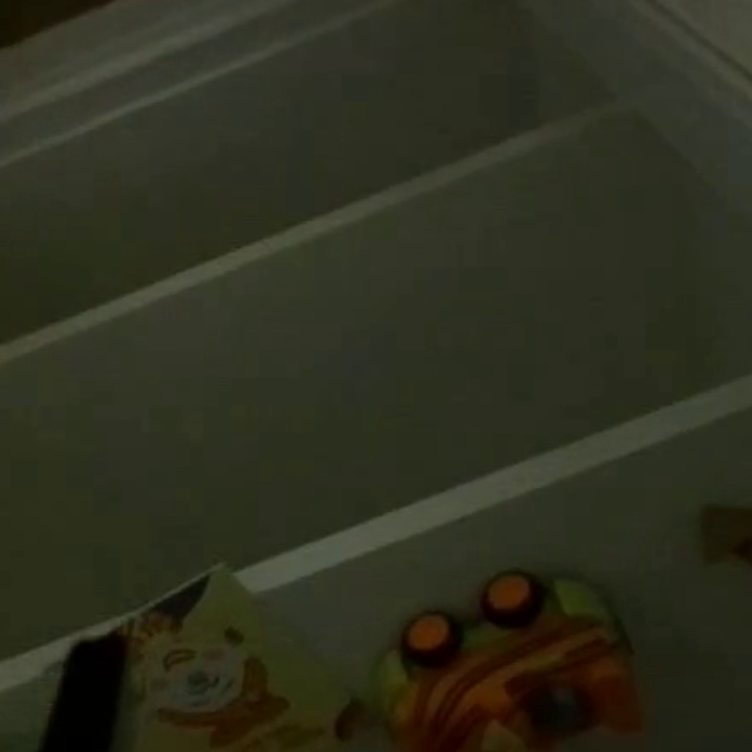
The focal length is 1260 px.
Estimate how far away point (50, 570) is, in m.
0.918
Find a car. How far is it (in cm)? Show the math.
Pixel: (507, 682)
Opposite edges: (391, 738), (620, 624)
Size in pixels = √((620 − 391)² + (738 − 624)²) = 256 px
Real size ≈ 12.0 cm
Distance from the camera = focal length × real size ÷ size in pixels = 1260 × 12.0 ÷ 256 = 59.1 cm
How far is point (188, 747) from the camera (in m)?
0.642
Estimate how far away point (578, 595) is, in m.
0.593
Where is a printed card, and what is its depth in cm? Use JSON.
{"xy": [231, 692], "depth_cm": 62.0}
